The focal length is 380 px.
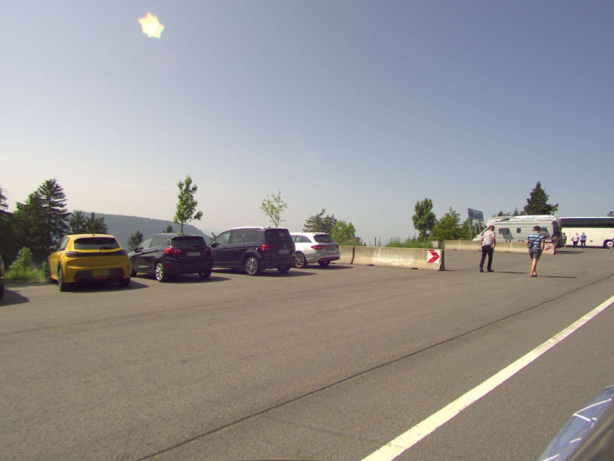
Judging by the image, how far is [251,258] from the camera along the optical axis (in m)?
12.9

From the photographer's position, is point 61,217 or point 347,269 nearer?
point 347,269

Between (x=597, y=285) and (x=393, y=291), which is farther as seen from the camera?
(x=597, y=285)

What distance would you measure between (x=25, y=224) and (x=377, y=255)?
83.1 m

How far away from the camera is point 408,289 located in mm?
9977

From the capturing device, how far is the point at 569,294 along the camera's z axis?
31.2ft

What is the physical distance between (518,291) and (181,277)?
9777 millimetres

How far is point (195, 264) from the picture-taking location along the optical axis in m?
11.4

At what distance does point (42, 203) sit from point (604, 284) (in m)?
87.8

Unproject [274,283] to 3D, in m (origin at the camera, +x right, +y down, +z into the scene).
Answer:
(-0.94, 1.45, 10.89)

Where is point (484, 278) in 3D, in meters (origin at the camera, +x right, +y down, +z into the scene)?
(5.68, 1.47, 12.70)

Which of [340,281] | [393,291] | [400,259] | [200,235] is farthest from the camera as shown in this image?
[400,259]

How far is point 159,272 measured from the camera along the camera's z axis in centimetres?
1135

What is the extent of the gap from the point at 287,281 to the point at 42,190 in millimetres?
81534

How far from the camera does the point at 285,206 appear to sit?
23.6 meters

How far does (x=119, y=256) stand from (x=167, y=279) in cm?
235

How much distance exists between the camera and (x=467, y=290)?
10029mm

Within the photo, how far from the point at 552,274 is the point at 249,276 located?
1074cm

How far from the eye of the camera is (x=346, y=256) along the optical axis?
59.2ft

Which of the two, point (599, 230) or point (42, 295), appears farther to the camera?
point (599, 230)

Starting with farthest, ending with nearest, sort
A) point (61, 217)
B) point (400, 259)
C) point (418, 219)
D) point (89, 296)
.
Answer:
point (61, 217) → point (418, 219) → point (400, 259) → point (89, 296)

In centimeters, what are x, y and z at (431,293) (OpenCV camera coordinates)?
(295, 143, 932)

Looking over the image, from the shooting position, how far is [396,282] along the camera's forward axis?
36.2ft
